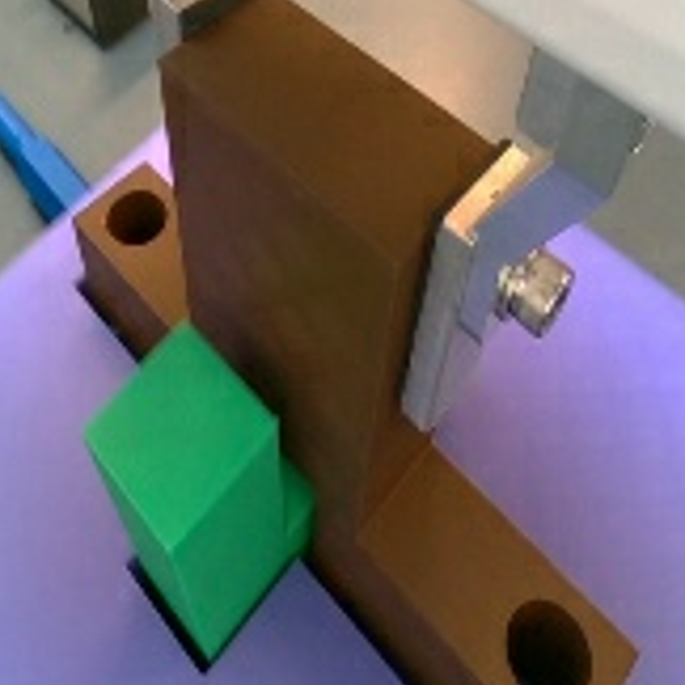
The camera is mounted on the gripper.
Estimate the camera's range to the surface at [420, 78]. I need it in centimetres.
about 35.6 cm
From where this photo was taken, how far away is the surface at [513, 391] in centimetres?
about 20.8 cm
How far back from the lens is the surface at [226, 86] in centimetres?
about 13.5 cm
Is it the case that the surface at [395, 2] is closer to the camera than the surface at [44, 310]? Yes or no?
no
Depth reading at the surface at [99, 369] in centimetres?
about 20.8 cm
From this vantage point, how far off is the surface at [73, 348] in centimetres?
about 21.1 cm
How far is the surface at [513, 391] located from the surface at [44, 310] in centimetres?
about 15.5 cm
